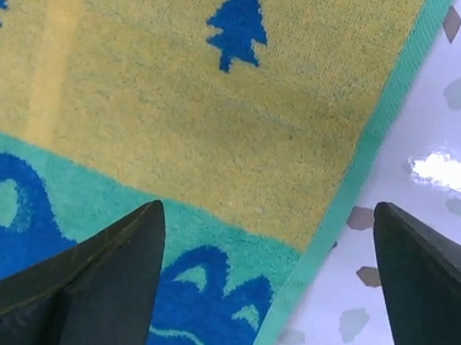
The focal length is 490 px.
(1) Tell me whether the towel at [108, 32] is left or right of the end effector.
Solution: Left.
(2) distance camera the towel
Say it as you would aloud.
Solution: Two hundred five millimetres.
